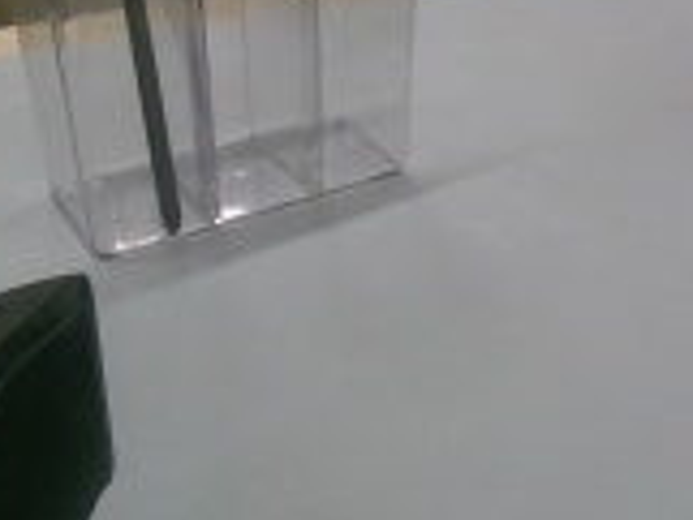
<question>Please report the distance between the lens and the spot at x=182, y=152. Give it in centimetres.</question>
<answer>31.4 cm, roughly.</answer>
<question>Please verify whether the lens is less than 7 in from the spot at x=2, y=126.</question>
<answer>No</answer>
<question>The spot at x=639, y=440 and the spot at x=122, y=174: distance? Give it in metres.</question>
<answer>Around 0.180 m.</answer>
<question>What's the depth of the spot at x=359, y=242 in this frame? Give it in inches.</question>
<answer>The spot at x=359, y=242 sits about 13.1 in away.</answer>
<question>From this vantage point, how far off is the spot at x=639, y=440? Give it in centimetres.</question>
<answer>I'd estimate 25.2 cm.</answer>
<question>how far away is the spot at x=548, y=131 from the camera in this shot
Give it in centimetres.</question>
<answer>The depth is 40.8 cm.</answer>
